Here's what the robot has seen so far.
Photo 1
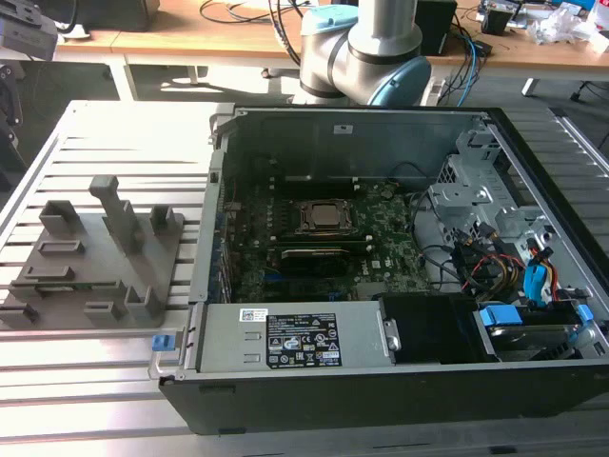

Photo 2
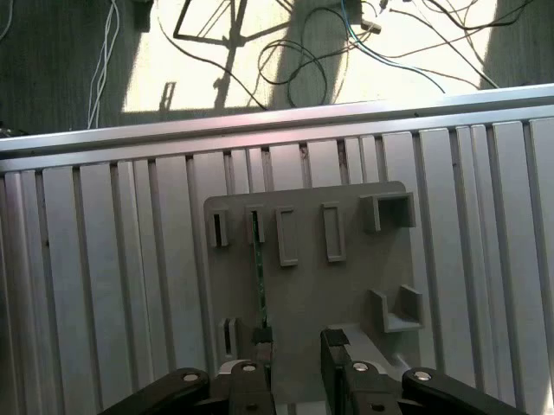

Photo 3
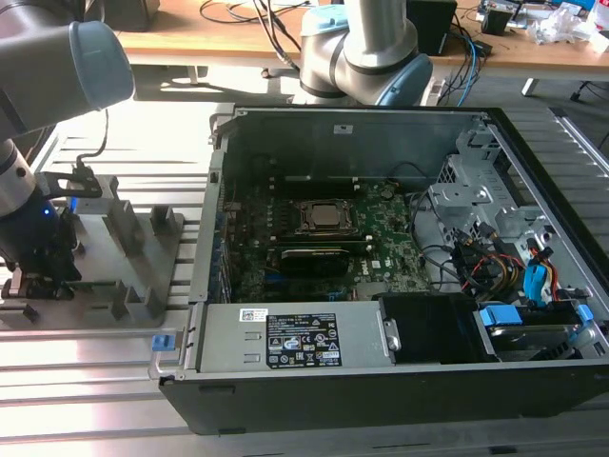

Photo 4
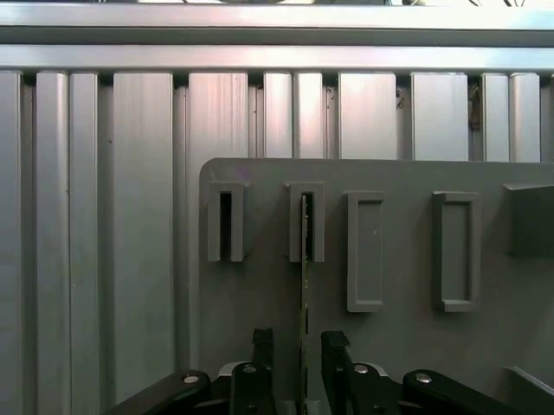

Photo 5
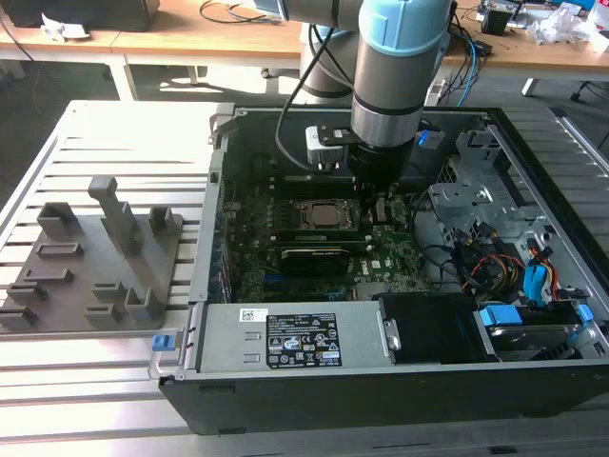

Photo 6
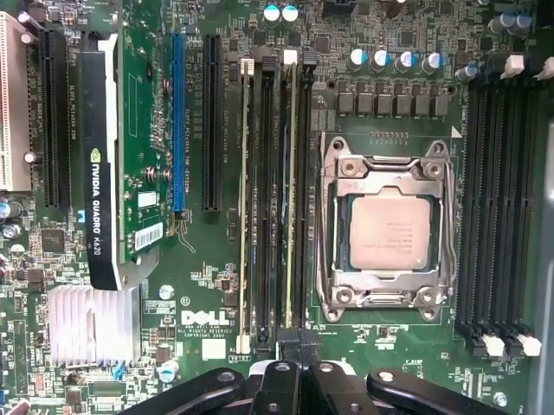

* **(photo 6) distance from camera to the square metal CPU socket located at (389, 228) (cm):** 19
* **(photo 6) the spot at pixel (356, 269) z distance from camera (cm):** 19
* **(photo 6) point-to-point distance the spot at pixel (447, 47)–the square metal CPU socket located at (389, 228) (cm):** 10
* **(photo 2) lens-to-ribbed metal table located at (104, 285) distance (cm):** 35
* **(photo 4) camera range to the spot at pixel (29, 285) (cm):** 18
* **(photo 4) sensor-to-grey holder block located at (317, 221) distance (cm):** 15
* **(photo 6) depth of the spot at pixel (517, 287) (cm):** 19
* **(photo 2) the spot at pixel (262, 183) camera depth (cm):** 36
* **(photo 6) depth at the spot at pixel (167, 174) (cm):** 16
